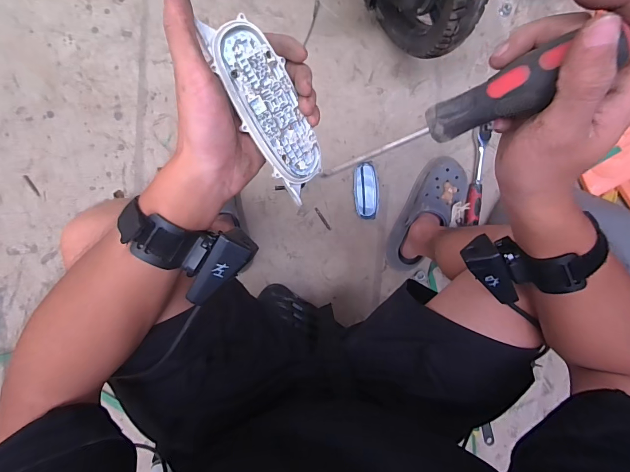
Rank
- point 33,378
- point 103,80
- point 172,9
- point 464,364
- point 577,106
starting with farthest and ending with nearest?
point 103,80 → point 464,364 → point 33,378 → point 172,9 → point 577,106

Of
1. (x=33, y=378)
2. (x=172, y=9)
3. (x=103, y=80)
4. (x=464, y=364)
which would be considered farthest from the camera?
(x=103, y=80)

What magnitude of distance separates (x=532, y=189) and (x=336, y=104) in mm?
613

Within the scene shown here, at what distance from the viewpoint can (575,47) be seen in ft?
0.553

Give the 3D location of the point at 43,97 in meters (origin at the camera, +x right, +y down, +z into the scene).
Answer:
(-0.565, -0.289, 0.707)

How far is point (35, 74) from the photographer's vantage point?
0.702 meters

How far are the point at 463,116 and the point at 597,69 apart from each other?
6.8 cm

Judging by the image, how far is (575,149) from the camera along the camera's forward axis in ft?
0.640

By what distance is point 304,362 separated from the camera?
0.494 meters

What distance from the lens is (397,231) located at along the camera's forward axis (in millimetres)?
783

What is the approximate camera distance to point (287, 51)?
25.7 centimetres

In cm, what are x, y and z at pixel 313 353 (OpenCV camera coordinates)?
(-0.2, 17.6, 50.9)

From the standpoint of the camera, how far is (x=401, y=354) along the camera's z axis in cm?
44.9

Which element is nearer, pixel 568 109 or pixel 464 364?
pixel 568 109

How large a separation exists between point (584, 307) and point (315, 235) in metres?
0.560

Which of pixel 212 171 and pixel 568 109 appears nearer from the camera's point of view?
pixel 568 109

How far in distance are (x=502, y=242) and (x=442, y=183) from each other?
462 millimetres

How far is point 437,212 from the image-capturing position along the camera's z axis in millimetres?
722

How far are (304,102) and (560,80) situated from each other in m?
0.164

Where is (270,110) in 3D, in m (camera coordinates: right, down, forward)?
(-0.034, -0.097, 0.263)

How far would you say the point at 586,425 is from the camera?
0.267 meters

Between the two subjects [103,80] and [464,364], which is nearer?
[464,364]

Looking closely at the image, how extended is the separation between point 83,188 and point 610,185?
1.226 meters
